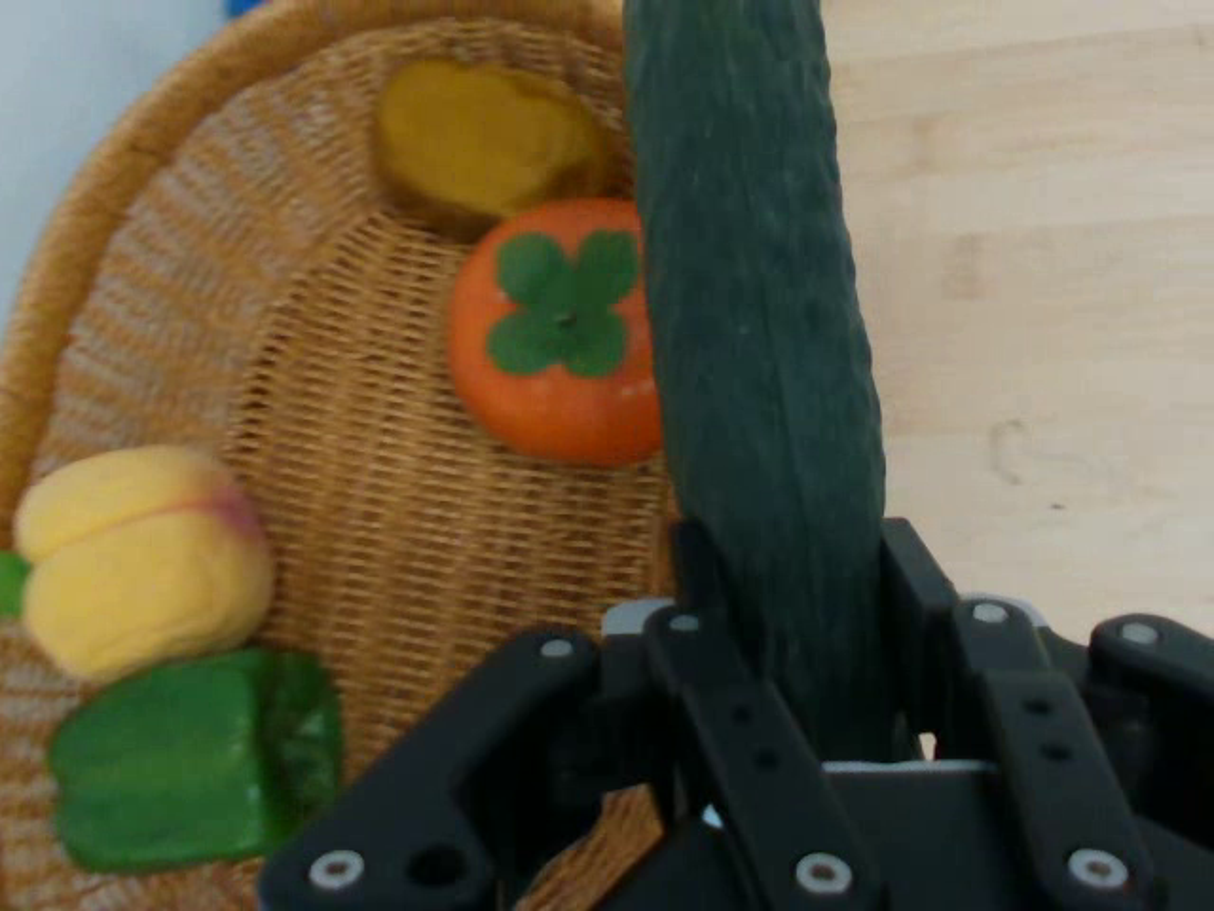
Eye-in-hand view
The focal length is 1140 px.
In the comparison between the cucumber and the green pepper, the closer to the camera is the cucumber.
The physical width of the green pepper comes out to 60 mm.
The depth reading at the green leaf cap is 345 mm.
